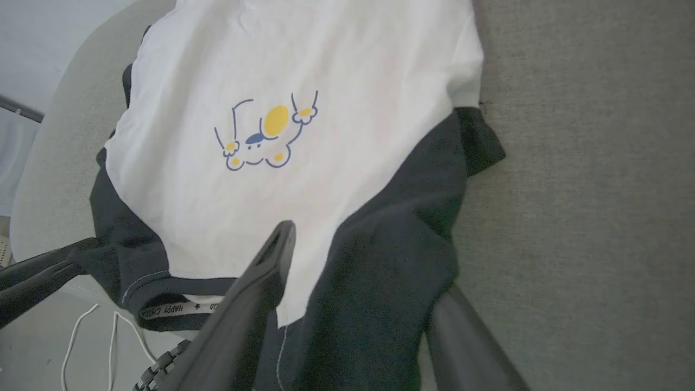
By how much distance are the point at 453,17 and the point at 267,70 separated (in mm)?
133

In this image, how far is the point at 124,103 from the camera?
283 millimetres

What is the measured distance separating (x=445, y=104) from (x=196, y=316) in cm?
20.4

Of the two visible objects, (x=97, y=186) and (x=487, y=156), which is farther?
(x=97, y=186)

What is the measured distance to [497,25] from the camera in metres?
0.149

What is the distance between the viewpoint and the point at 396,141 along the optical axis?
137mm

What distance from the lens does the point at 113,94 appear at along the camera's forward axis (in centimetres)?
30.2

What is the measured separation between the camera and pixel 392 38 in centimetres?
16.8

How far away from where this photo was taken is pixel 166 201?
0.213 m

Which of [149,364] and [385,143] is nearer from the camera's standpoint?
[385,143]

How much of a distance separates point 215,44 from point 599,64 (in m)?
0.280

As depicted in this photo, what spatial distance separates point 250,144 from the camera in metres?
0.190

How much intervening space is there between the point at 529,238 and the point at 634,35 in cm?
11.5

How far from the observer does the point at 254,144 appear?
189 millimetres

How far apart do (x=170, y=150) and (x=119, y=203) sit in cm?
6.5

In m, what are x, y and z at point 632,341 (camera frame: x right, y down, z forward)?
(0.117, 0.060, 0.101)

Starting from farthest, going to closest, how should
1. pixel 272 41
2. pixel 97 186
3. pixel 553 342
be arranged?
pixel 97 186, pixel 272 41, pixel 553 342

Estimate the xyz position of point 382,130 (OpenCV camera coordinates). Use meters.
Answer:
(0.021, -0.036, 0.151)

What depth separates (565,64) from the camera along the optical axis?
0.130 m

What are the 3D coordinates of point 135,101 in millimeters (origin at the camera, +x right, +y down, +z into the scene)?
(-204, -90, 251)

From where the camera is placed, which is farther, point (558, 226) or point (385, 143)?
point (385, 143)

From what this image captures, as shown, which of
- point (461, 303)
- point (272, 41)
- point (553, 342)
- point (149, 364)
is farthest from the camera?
point (149, 364)

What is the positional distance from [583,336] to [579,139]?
0.088m
